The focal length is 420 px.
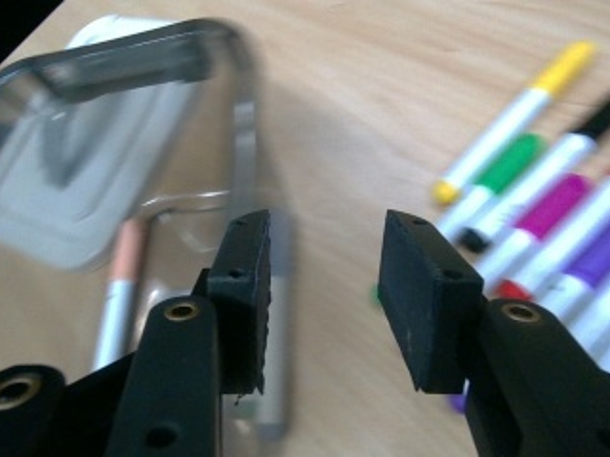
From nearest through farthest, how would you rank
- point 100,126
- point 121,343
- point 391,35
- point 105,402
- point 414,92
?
point 105,402 < point 121,343 < point 414,92 < point 391,35 < point 100,126

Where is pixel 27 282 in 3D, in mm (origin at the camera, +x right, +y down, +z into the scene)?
(-220, 43, 315)

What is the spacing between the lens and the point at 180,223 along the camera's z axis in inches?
11.82

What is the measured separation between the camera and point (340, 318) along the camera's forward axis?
0.248 metres

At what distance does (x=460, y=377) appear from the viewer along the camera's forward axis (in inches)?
3.22

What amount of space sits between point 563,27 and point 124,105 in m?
0.336

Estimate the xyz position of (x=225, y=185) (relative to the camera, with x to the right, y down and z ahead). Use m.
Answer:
(-0.059, -0.032, 0.303)

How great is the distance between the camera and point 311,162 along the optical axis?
0.293 metres

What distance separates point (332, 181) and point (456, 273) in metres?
0.209

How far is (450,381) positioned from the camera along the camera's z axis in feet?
0.270

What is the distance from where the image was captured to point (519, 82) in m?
0.277

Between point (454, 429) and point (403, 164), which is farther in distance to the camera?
point (403, 164)

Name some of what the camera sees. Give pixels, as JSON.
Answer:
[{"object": "clear box", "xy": [61, 191]}]

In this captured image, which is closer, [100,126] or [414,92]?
[414,92]

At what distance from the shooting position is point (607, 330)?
204 millimetres

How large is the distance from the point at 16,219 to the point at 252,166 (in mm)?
290

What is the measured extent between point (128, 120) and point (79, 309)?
158 mm

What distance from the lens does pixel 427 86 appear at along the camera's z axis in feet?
0.960
